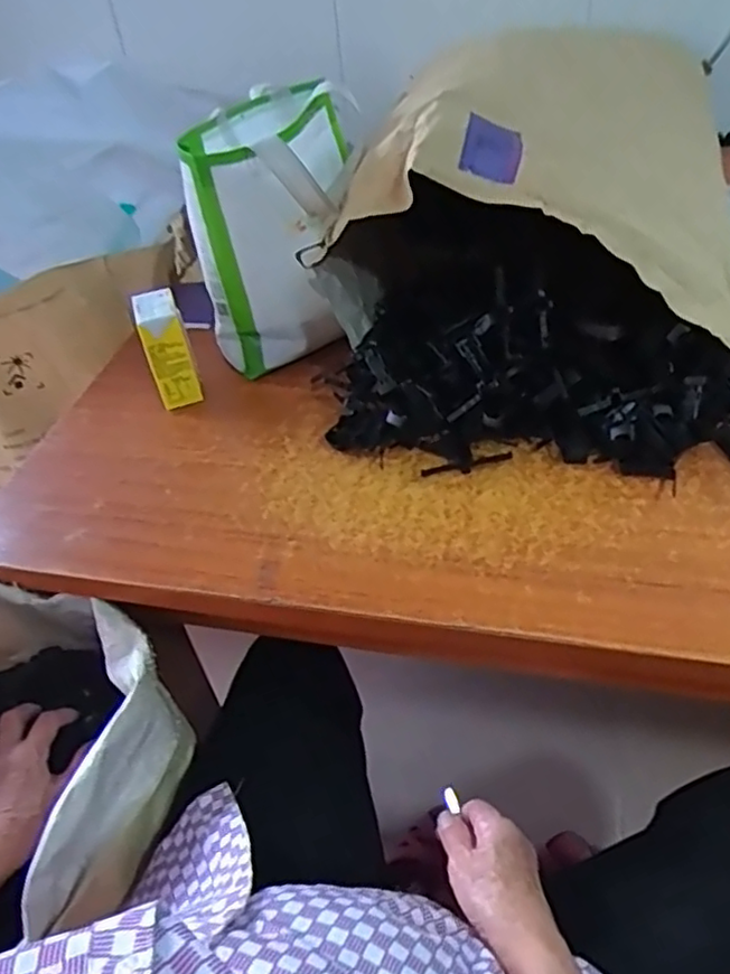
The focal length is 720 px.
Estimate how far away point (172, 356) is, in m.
0.768
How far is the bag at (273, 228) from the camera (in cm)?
79.1
